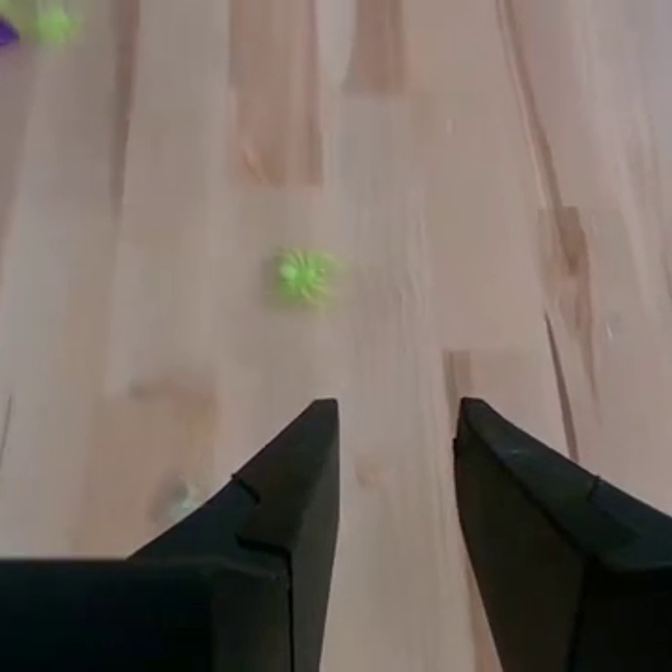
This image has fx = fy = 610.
(1) Ignore everything else; how wide is the lime-green spider at (307,267)? Reply in plain English.
Solution: Maybe 2.0 centimetres.
(2) Compute the depth of the lime-green spider at (307,267) in camera coordinates. Reply in plain English.
Solution: Close to 24.9 centimetres.
